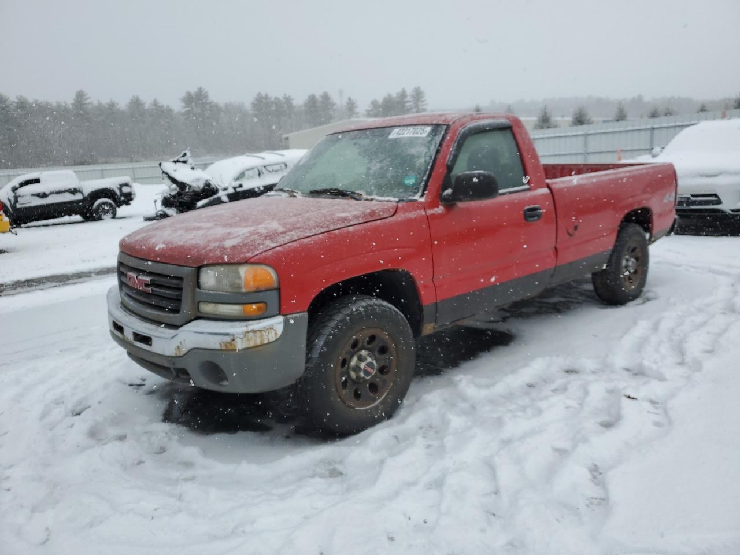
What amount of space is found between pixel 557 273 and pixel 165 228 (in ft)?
10.1

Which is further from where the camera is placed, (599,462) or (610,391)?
(610,391)

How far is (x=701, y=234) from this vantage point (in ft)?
29.0

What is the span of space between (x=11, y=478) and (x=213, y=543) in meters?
1.37

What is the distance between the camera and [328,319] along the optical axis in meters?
3.14

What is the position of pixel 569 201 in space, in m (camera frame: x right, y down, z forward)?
(1.64, -0.62, 4.59)

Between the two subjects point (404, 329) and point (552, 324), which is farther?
point (552, 324)

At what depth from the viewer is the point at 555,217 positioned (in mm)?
4477

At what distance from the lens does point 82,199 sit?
17.0m

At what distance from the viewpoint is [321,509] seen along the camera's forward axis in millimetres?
2650

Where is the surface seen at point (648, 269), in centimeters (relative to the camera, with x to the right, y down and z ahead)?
(287, -9, 577)

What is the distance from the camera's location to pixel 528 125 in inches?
1758

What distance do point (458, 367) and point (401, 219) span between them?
1459 millimetres

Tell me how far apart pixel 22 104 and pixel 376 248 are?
62.9 metres

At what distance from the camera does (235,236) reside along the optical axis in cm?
310

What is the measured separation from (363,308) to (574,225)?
2356mm

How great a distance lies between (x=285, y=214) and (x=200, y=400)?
1532 millimetres

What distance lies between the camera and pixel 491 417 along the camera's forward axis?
3.42 m

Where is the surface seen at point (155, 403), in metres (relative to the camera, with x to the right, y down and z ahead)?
(-1.50, 0.88, 3.91)

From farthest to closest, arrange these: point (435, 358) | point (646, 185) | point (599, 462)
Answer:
1. point (646, 185)
2. point (435, 358)
3. point (599, 462)

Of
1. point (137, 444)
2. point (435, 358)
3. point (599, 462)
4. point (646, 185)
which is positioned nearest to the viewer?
point (599, 462)

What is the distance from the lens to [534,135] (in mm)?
27625

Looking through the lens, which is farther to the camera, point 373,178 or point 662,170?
point 662,170
